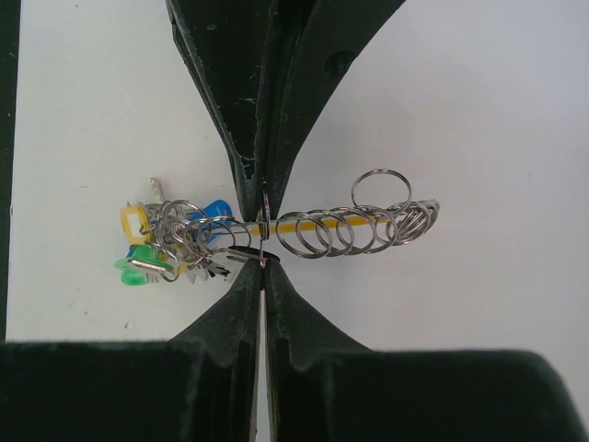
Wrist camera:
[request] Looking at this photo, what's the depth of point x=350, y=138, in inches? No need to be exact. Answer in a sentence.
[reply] The estimated depth of point x=350, y=138 from the camera is 14 inches.
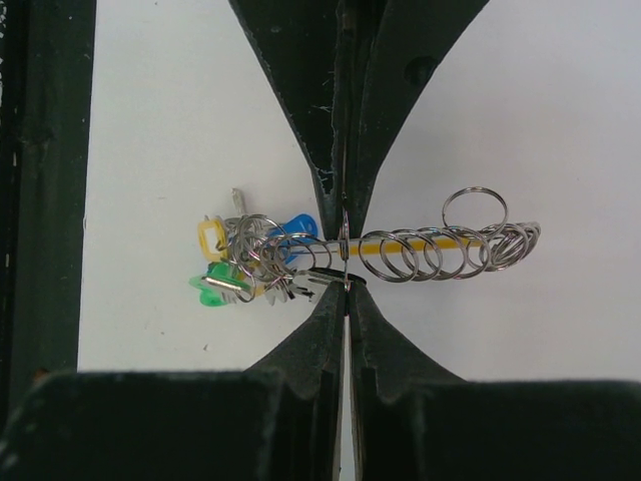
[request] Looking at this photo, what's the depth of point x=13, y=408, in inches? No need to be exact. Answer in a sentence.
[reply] The estimated depth of point x=13, y=408 from the camera is 10 inches.
